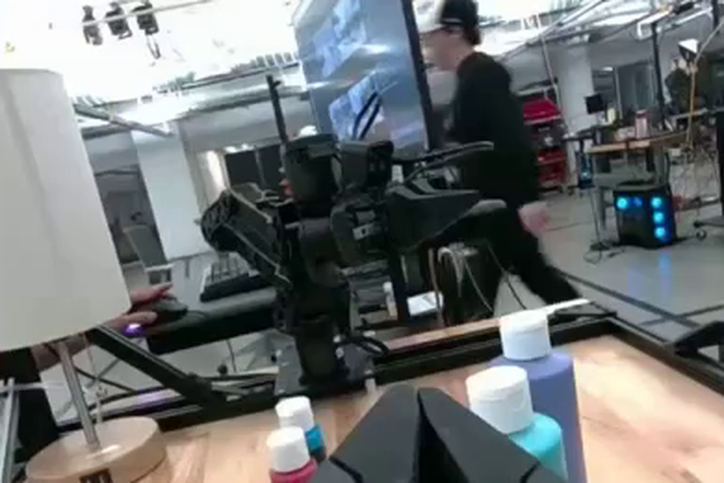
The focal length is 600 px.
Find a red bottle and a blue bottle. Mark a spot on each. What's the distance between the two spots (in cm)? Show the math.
Red bottle: at (292, 465), depth ≈ 40.7 cm
Blue bottle: at (528, 350), depth ≈ 34.1 cm
Gap across the image ≈ 16.3 cm
Depth gap = 40.7 - 34.1 = 6.6 cm
Straight-line distance = sqrt(gap across the image^2 + depth gap^2) = sqrt(16.3^2 + 6.6^2) = 17.6 cm
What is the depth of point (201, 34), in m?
4.620
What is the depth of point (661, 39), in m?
4.960
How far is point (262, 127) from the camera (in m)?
4.828
